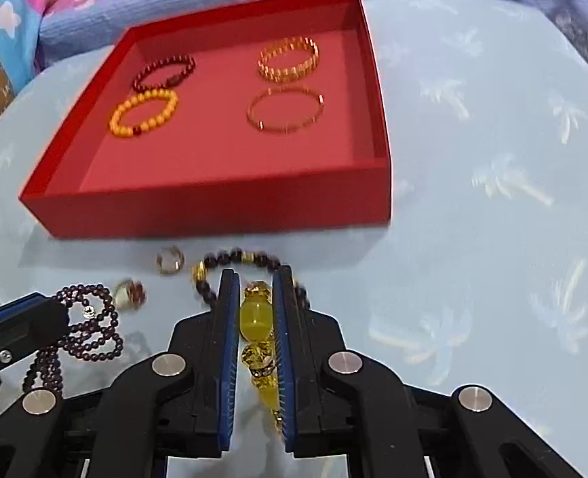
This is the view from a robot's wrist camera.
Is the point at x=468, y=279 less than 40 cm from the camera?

yes

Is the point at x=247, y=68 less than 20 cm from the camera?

no

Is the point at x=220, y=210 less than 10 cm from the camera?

no

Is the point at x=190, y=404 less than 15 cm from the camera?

yes

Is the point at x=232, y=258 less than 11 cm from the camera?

no

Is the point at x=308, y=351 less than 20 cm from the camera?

yes

